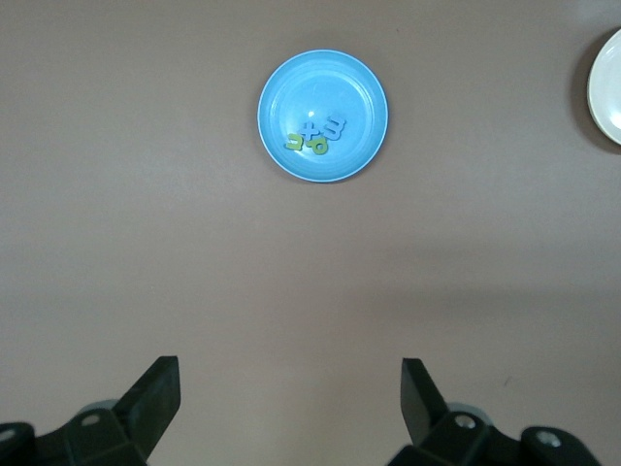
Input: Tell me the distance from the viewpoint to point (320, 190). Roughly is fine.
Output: The estimated depth of point (320, 190) from the camera is 611 millimetres.
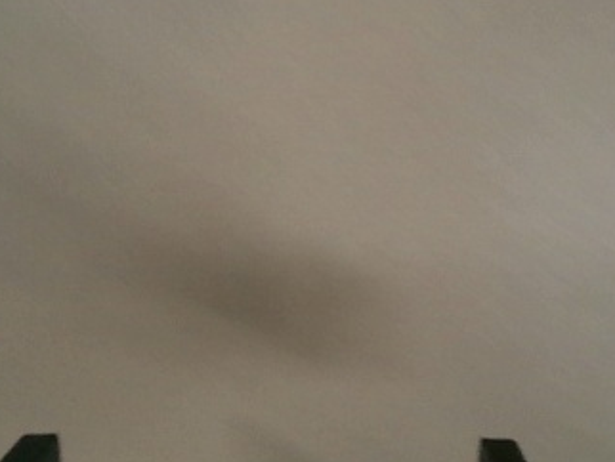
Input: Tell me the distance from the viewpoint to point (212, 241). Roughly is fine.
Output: The estimated depth of point (212, 241) from the camera is 213 millimetres.
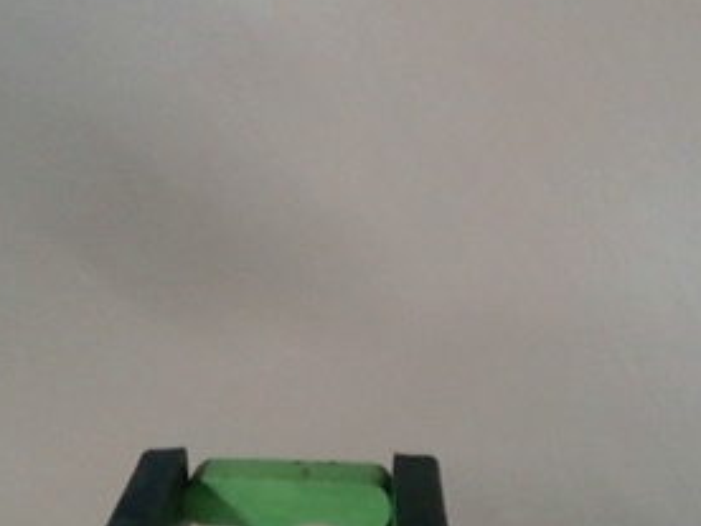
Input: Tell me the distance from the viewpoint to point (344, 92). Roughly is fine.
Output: The estimated depth of point (344, 92) from the camera is 254 millimetres.
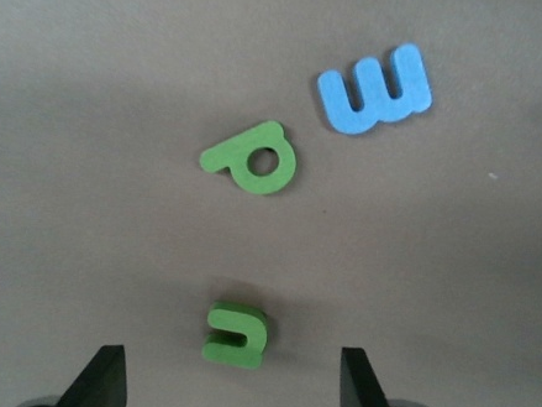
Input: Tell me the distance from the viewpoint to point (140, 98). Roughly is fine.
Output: The estimated depth of point (140, 98) from the camera is 174 millimetres.
